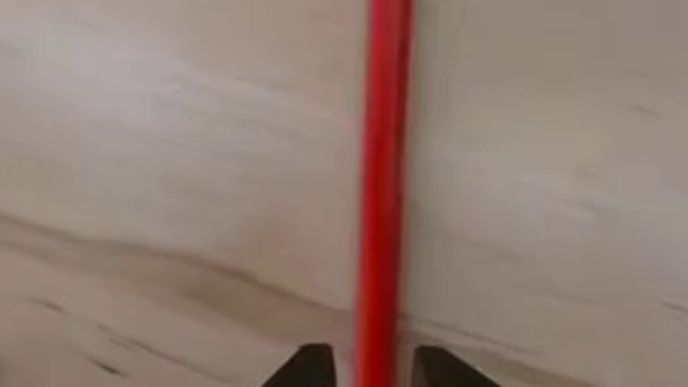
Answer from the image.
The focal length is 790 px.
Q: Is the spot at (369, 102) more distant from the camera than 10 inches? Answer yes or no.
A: No
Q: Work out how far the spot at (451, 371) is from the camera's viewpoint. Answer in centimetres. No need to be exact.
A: 9 centimetres
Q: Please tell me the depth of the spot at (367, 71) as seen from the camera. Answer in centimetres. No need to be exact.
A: 14 centimetres
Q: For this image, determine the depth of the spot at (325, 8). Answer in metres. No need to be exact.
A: 0.14 metres
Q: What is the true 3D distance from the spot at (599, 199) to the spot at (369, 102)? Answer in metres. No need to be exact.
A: 0.04 metres
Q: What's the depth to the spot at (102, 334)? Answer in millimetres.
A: 144 millimetres
